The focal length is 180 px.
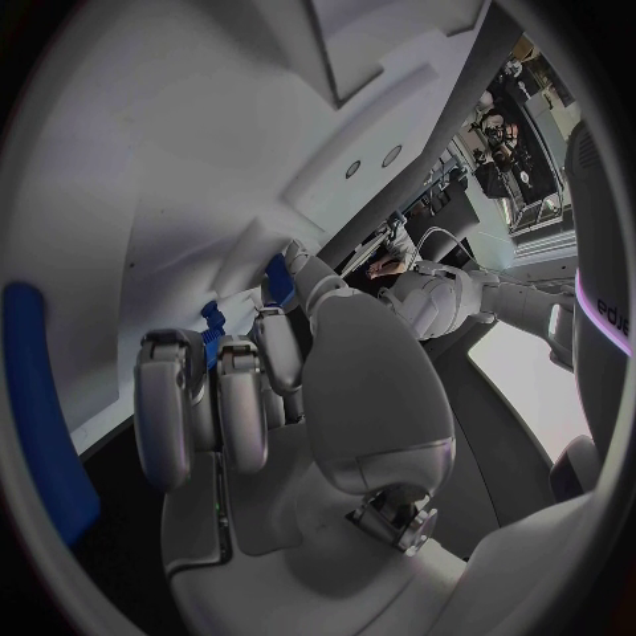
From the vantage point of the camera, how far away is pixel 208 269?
8.6cm

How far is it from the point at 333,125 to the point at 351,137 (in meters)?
0.012

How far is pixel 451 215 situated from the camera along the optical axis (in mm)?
1026

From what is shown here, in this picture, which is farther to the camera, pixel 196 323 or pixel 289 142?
pixel 196 323

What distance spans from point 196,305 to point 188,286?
0.025 meters

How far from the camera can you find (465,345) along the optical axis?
1.977 metres

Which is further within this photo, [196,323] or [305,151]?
[196,323]

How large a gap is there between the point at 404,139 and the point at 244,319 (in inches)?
9.19

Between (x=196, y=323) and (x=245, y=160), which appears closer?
(x=245, y=160)

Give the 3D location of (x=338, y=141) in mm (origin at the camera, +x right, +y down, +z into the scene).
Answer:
(13, -73, 74)

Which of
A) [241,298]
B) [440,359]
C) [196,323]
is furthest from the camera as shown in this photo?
[440,359]

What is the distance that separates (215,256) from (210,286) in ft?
0.082

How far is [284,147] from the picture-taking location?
60mm

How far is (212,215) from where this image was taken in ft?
0.199

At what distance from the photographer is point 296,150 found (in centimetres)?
6.6

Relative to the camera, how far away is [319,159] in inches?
3.08

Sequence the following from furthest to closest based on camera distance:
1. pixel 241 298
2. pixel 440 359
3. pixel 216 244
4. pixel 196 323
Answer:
pixel 440 359 → pixel 241 298 → pixel 196 323 → pixel 216 244

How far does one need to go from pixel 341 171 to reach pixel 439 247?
1437 mm

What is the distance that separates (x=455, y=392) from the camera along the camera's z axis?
157.0 cm

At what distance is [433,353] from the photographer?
238.1 centimetres

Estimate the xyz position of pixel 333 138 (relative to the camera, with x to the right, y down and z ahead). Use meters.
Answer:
(0.010, -0.073, 0.073)

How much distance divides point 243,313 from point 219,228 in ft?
0.463

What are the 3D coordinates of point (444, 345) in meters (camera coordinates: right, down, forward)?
(2.055, 0.338, 2.337)
